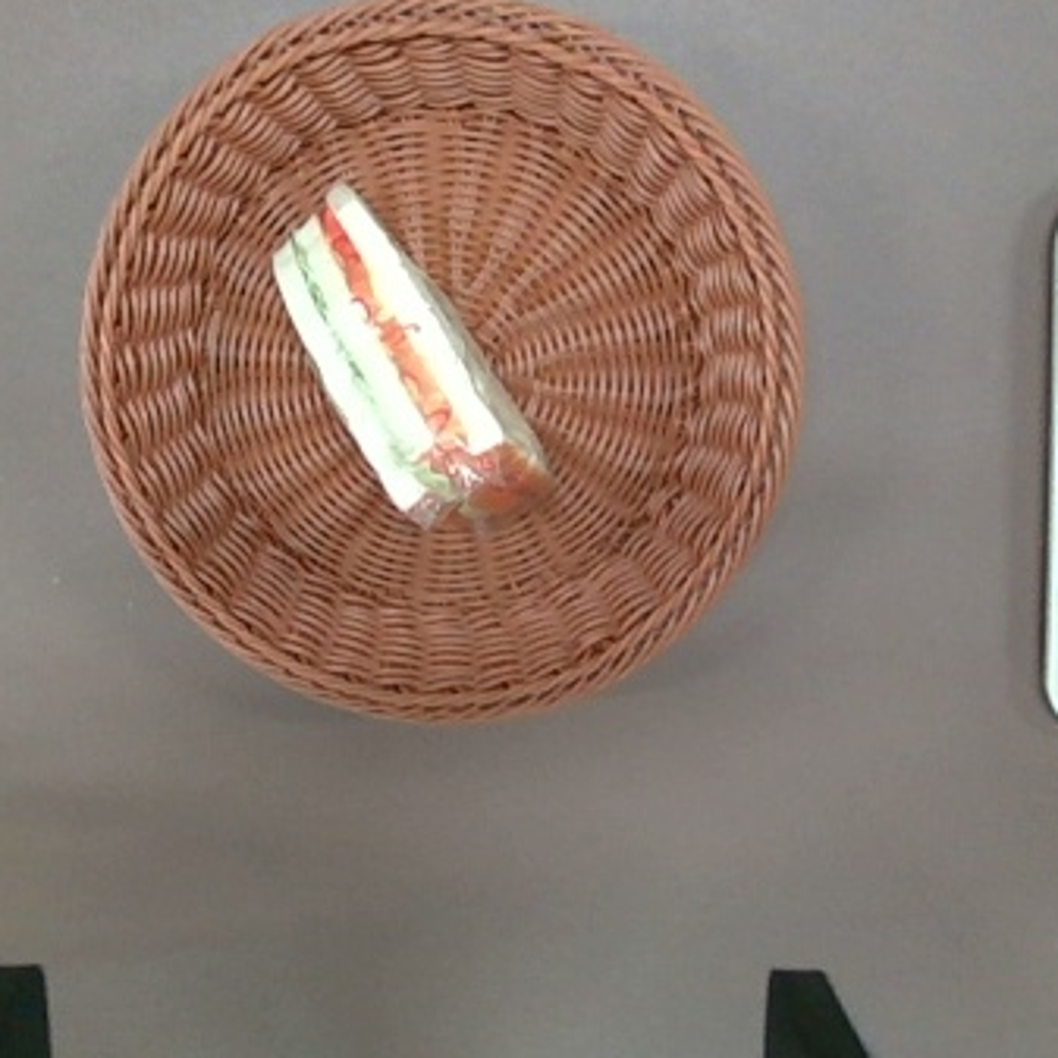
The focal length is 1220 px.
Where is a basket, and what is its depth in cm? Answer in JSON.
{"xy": [550, 174], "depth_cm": 50.9}
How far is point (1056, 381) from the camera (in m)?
0.544
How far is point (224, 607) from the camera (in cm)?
52.6
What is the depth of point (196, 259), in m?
0.515
